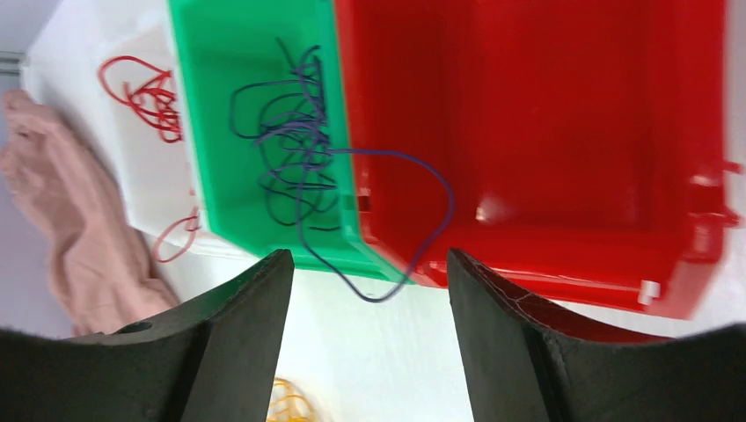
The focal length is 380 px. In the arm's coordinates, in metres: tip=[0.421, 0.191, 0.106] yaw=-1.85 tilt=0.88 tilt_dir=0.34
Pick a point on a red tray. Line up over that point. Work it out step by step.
Red tray: at (550, 96)
Where the gripper would land: (416, 233)
Gap right in the image ≈ 0.044 m
Gap up in the image ≈ 0.065 m
Image right, in the arm's axes = (cos(yaw), sin(yaw)) = (cos(-1.85), sin(-1.85)) = (-0.276, -0.961)
Image up, in the arm's axes = (-sin(yaw), cos(yaw)) = (0.961, -0.276)
Move = gap right × image right + gap up × image up = 0.044 × (-0.276, -0.961) + 0.065 × (0.961, -0.276) = (0.050, -0.060) m
New position = tip + move = (0.421, 0.191) + (0.050, -0.060) = (0.471, 0.131) m
Length of the move = √(0.050² + (-0.060)²) = 0.078 m
Lined up already (within 0.02 m)? 0.078 ≥ 0.02, so no
